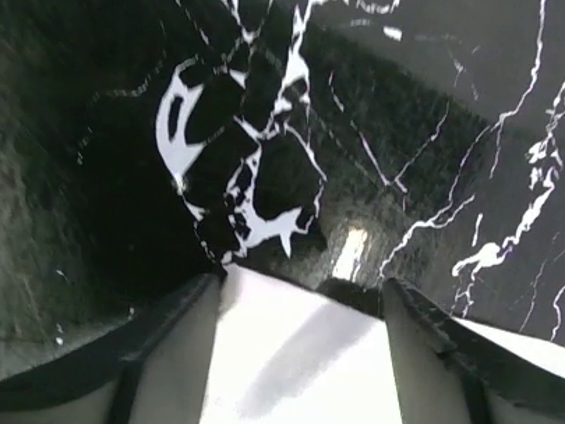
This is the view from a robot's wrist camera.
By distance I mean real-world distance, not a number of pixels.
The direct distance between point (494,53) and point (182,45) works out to 9.6 cm.
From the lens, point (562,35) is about 17.3 cm away.
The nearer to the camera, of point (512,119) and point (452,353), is point (452,353).
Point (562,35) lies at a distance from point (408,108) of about 6.1 cm.
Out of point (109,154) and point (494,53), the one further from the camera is point (494,53).
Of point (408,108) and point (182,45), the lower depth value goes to point (182,45).
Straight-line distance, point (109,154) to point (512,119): 12.6 cm.
